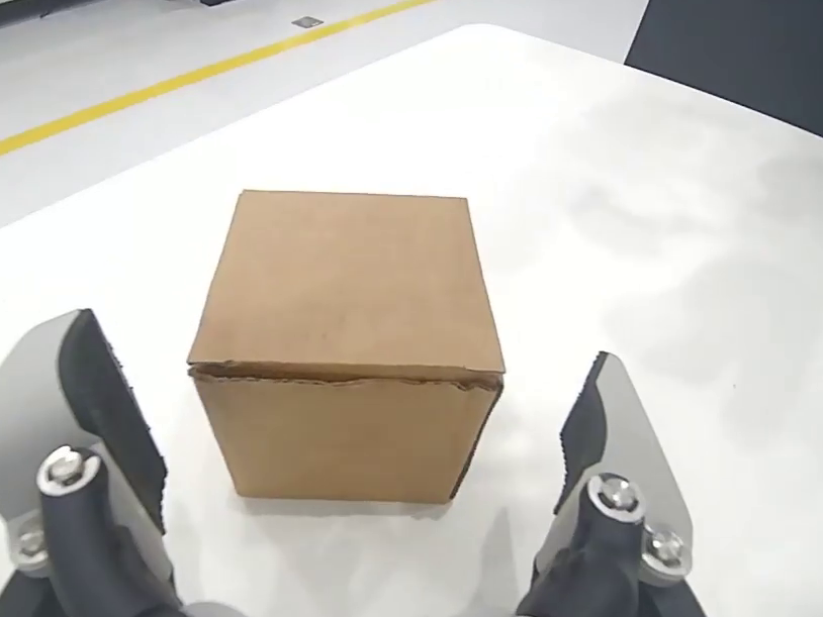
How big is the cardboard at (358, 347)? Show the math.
Actual span ≈ 8.0 cm
Opposite edges: (194, 341), (501, 353)
Apparent span = √((501 − 194)² + (353 − 341)²) = 307 px
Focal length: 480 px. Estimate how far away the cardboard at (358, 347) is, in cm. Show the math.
Depth = focal length × actual span ÷ apparent span = 480 × 8.0 ÷ 307 = 12.5 cm
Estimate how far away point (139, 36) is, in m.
2.136
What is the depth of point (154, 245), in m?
0.275
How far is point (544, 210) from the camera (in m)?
0.302
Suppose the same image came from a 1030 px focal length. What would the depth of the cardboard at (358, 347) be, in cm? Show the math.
Depth = focal length × actual span ÷ apparent span = 1030 × 8.0 ÷ 307 = 26.8 cm
